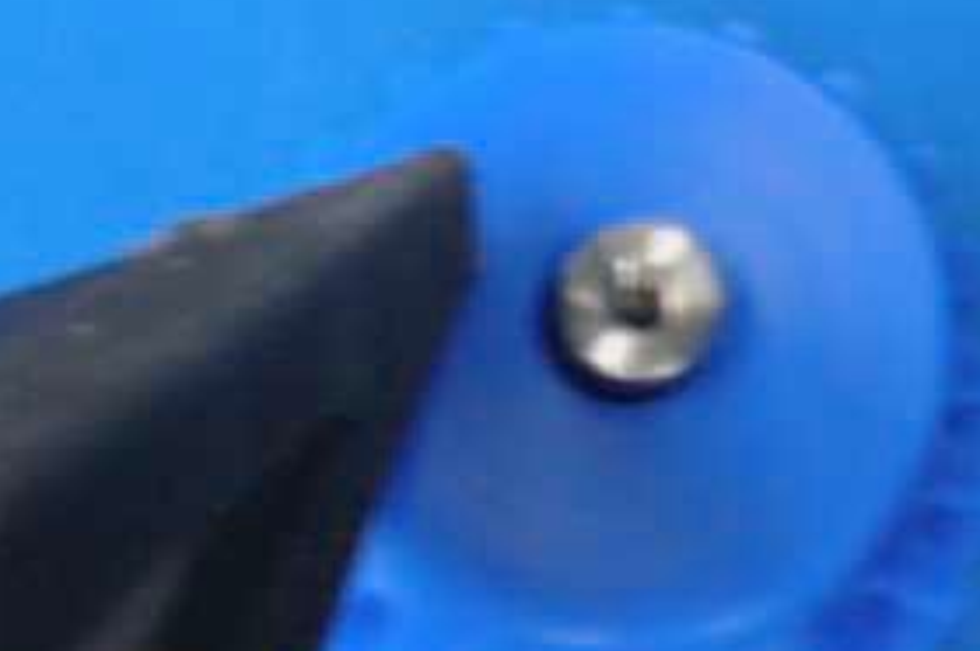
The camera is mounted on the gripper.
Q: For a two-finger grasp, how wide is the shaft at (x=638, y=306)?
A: I'd put it at 12 millimetres.
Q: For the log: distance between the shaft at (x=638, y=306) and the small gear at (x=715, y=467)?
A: It comes to 12 millimetres.
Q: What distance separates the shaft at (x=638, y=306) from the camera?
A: Depth: 159 millimetres.
